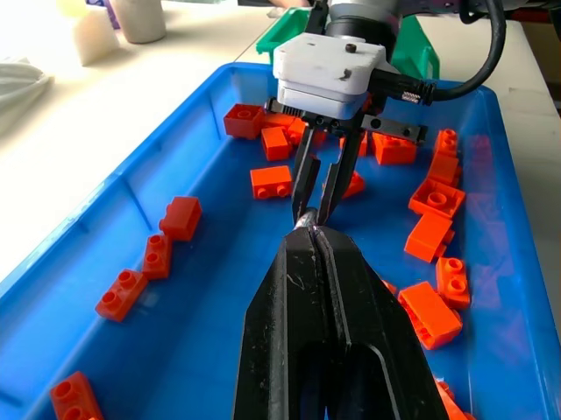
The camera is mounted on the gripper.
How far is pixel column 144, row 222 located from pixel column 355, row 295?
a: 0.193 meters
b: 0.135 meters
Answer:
a
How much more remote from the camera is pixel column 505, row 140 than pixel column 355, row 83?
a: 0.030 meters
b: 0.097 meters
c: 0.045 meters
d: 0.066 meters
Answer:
d
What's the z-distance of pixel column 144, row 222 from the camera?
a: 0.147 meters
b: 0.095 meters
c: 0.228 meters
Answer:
c
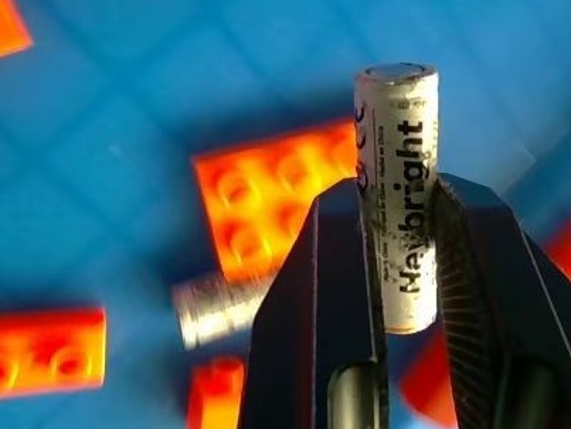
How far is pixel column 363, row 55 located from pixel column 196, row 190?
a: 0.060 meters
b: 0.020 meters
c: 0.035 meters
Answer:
a
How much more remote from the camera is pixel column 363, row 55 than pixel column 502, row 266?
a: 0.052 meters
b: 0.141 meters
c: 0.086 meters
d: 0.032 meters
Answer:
c
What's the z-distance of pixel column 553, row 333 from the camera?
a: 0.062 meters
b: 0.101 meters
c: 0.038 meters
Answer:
a
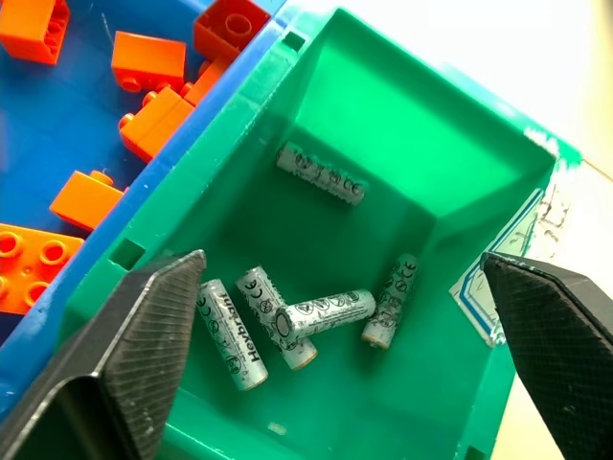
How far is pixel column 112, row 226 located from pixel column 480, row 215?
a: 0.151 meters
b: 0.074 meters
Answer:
a
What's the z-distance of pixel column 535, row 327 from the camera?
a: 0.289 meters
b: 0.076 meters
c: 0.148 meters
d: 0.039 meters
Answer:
b
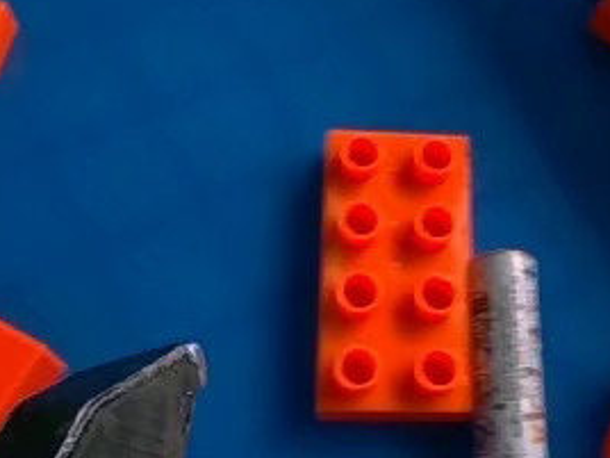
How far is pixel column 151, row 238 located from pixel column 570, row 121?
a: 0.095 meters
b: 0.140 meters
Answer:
a
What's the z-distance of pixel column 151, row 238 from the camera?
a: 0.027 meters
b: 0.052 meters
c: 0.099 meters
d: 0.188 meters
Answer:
d
